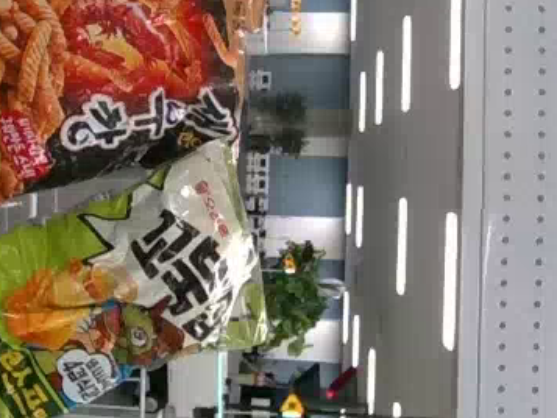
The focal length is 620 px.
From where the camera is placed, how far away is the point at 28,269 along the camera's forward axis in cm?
40.6

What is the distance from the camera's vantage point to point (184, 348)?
17.18 inches

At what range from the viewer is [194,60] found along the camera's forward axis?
40.8 centimetres

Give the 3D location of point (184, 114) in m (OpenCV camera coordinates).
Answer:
(-0.066, -0.067, 0.425)

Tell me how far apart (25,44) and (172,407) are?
476.6 centimetres

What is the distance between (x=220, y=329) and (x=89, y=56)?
0.214 metres

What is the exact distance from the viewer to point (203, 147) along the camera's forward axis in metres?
0.441

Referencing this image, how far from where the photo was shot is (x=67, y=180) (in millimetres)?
421

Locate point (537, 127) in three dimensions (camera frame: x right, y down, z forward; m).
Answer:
(0.194, -0.063, 0.478)

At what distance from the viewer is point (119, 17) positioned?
15.07 inches

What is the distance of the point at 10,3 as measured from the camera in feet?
1.206

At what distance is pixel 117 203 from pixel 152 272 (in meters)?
0.058

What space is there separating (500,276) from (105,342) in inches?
11.59

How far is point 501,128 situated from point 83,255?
32.1 cm

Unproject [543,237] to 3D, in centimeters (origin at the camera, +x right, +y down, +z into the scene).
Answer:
(19.8, 2.1, 48.4)

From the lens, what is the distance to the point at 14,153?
0.389m

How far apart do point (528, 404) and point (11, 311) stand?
1.250 ft

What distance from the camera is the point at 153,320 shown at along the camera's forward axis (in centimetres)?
42.4
